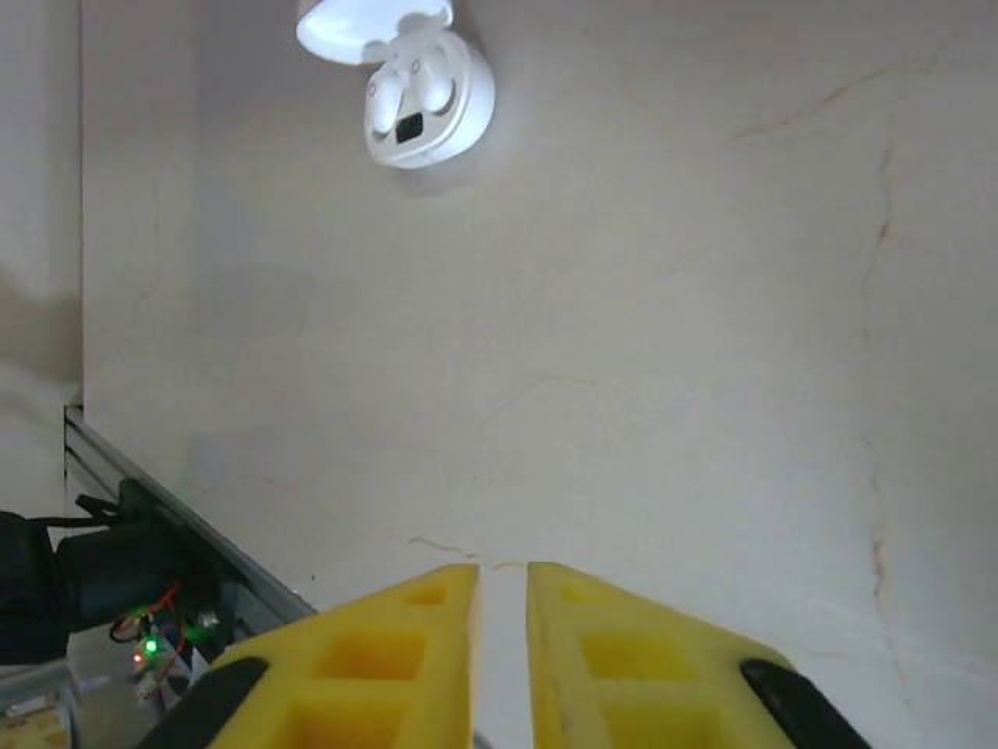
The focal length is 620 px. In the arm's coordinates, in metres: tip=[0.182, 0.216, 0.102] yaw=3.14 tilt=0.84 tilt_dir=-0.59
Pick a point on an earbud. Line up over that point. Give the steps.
Earbud: at (431, 70)
Spot straight below the gripper: (738, 494)
Error right in the image ≈ -0.095 m
Error up in the image ≈ 0.130 m
Image right, in the arm's axes = (cos(yaw), sin(yaw)) = (cos(3.14), sin(3.14)) = (-1.000, 0.002)
Image up, in the arm's axes = (-sin(yaw), cos(yaw)) = (-0.002, -1.000)
Move = error right × image right + error up × image up = -0.095 × (-1.000, 0.002) + 0.130 × (-0.002, -1.000) = (0.095, -0.130) m
New position = tip + move = (0.182, 0.216) + (0.095, -0.130) = (0.277, 0.086) m
Distance to move = √(0.095² + (-0.130)²) = 0.161 m
Lined up before moving (within 0.02 m)? 0.161 ≥ 0.02, so no
